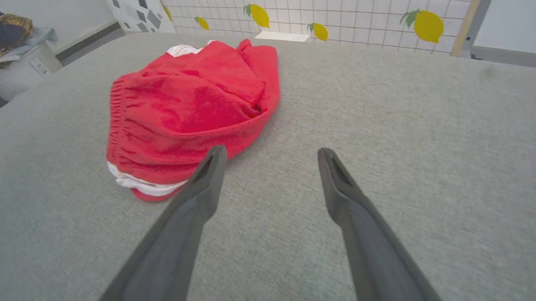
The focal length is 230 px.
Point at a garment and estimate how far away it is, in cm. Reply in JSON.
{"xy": [193, 103], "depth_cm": 20.7}
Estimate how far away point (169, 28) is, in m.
1.138
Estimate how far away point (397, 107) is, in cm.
22.6
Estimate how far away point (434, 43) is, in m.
0.617
